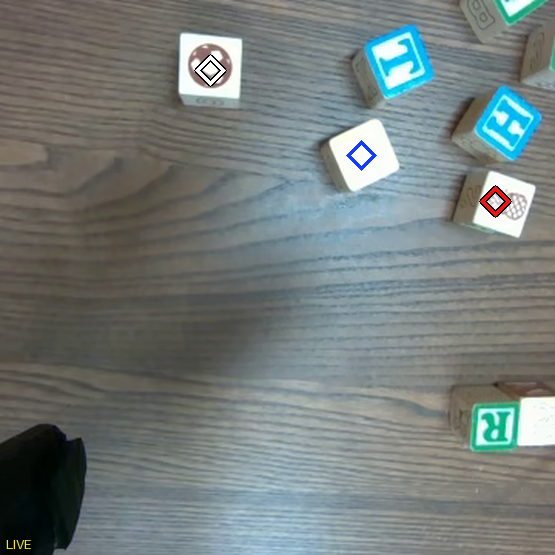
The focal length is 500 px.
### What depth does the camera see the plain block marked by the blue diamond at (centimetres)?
Looks like 26.4 cm.

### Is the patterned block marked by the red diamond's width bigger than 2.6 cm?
Yep

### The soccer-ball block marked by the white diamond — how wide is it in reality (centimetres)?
Looks like 3.0 cm.

